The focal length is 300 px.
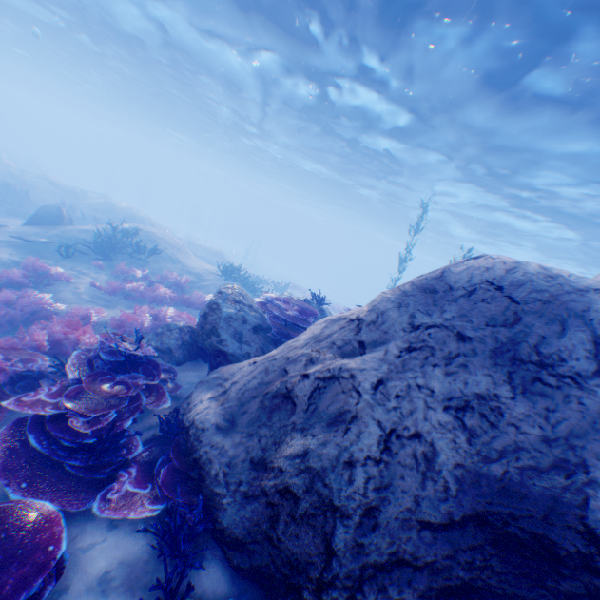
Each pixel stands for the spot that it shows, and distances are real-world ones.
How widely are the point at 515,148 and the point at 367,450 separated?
15.6 m

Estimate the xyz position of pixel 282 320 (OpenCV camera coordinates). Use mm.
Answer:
(-362, 447, 6429)

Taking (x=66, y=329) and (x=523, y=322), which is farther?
(x=66, y=329)

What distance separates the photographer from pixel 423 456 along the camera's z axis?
300 cm

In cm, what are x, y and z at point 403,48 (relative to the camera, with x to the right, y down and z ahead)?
(348, -845, 1021)

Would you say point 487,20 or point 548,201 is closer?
point 487,20

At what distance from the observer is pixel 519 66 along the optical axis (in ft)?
29.8

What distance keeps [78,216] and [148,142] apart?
4802cm

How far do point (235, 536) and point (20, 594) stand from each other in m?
1.72

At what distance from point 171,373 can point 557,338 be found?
19.0 ft

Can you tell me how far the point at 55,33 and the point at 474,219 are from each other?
34448 mm

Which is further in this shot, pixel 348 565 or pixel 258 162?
pixel 258 162

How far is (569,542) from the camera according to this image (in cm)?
250

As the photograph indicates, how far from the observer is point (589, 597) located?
2518mm

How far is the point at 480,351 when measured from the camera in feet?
11.5

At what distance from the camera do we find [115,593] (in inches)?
114

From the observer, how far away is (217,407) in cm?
428

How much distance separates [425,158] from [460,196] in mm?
5373

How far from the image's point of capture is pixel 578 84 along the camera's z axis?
8.89 m

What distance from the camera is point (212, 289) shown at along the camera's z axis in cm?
1377

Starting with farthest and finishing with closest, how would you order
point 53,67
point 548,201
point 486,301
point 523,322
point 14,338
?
point 53,67, point 548,201, point 14,338, point 486,301, point 523,322

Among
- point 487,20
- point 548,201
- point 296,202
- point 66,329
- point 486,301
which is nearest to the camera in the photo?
point 486,301

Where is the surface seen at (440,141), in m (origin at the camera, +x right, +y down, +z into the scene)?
(6.97, -7.85, 15.08)
